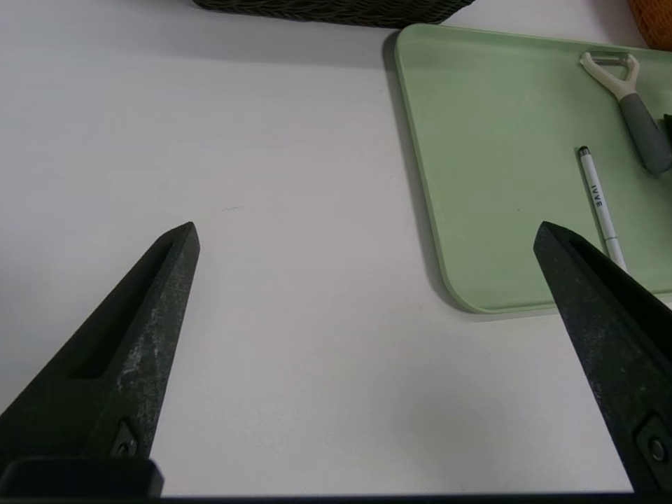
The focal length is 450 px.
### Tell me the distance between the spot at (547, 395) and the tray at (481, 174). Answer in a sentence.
My estimate is 0.179 m.

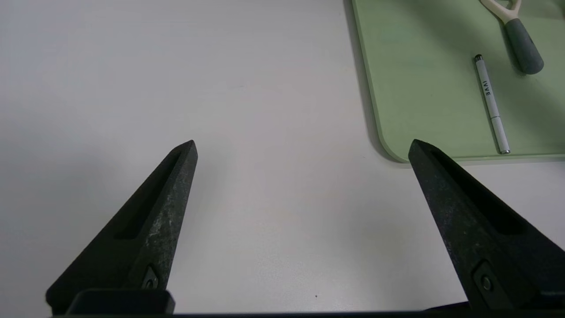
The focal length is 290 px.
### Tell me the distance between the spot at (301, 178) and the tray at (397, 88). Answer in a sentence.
My estimate is 0.165 m.

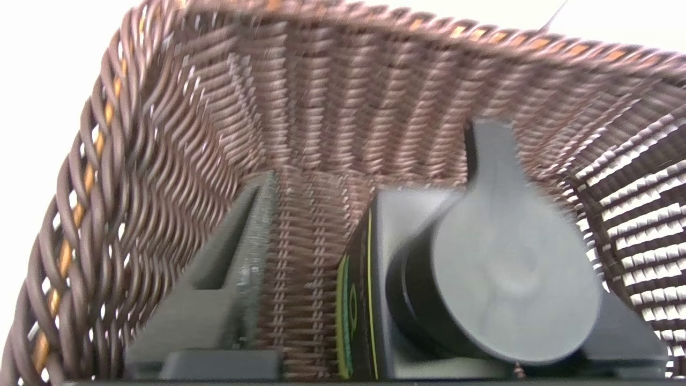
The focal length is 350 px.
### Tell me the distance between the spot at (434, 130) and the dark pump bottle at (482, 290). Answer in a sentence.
My estimate is 0.159 m.

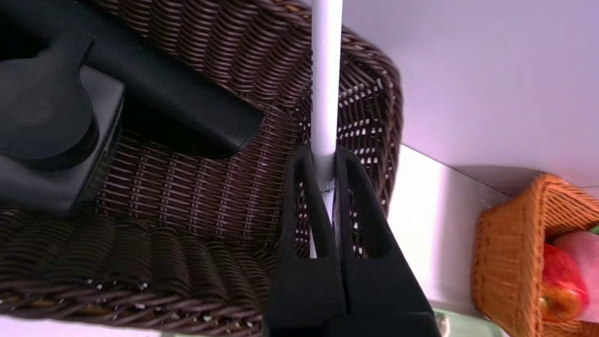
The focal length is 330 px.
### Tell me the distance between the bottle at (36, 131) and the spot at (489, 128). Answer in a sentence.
My estimate is 0.330 m.

